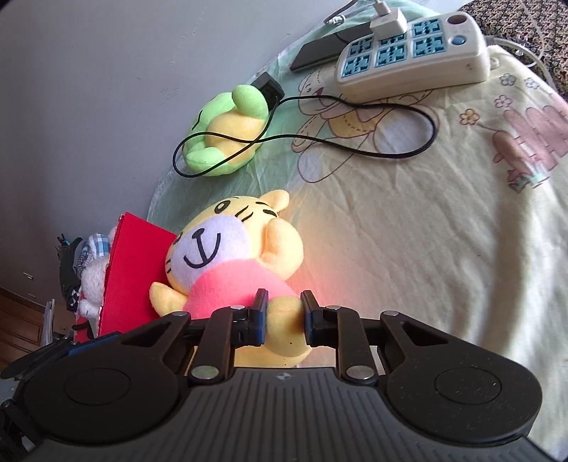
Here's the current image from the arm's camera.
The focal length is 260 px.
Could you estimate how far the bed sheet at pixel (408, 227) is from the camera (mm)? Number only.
177
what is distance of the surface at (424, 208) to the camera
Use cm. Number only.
17.3
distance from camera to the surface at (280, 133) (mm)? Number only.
347
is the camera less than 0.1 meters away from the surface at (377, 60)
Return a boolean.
False
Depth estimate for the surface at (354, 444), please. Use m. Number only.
0.035
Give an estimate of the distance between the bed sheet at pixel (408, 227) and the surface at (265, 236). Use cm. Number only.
10.8
